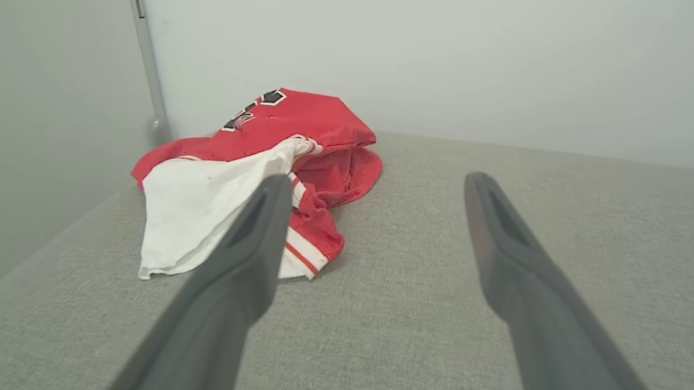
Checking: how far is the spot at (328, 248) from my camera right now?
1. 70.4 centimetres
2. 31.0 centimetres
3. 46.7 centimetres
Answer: 2.
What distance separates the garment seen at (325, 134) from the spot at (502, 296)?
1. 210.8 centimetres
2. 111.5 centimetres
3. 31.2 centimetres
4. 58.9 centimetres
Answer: 3.
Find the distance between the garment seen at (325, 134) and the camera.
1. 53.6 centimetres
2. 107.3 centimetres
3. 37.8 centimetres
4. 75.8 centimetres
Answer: 3.
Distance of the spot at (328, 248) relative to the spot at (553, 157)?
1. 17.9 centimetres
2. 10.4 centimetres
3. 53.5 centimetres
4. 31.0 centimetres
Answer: 4.
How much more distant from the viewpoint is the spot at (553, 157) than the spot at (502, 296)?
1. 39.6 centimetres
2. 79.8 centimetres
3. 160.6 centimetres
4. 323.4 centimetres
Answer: 1.
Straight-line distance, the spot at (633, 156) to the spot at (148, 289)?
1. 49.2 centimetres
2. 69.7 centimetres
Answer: 2.
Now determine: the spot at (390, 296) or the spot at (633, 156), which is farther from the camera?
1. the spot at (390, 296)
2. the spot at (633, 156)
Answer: 2.
